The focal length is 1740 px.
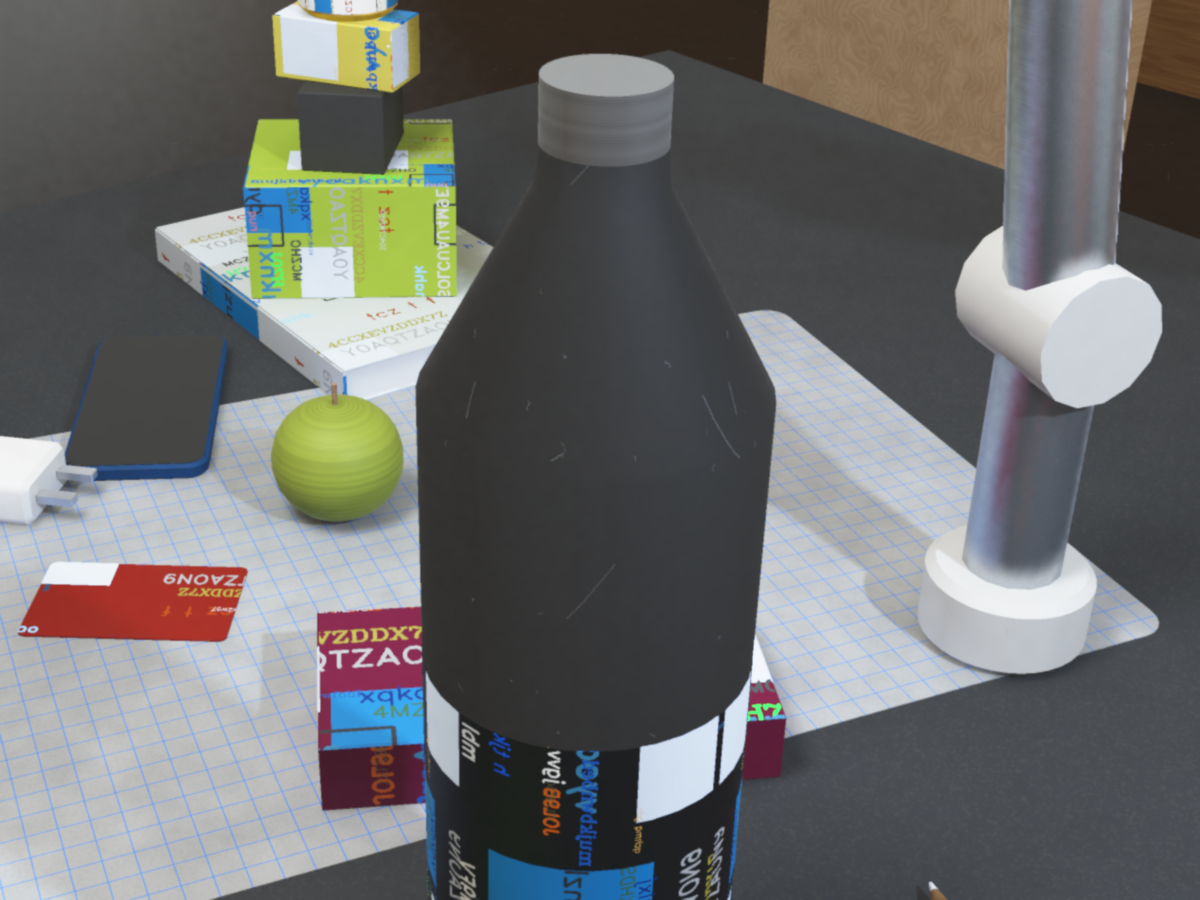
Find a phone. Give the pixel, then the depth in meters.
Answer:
(150, 407), 0.870 meters

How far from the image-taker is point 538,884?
45.0 centimetres

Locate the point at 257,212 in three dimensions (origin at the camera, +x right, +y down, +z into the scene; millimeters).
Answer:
(-182, -126, 928)

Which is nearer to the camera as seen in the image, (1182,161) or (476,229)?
(476,229)

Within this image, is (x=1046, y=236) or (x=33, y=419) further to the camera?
(x=33, y=419)

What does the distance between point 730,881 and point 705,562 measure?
4.90 inches

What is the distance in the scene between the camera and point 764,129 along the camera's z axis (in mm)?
1280

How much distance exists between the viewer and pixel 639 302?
1.272 feet

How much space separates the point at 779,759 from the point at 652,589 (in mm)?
264

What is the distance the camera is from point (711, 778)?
1.475 feet

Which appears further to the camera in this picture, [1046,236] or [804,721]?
[804,721]

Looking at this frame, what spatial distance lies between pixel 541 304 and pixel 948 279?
2.322 ft

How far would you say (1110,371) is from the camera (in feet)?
2.138

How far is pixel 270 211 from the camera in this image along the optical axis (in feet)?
3.044

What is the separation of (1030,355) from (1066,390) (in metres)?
0.020

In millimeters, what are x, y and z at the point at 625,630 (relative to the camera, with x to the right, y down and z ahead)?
(6, 42, 409)

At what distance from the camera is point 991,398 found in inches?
26.86

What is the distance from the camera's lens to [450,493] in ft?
1.338
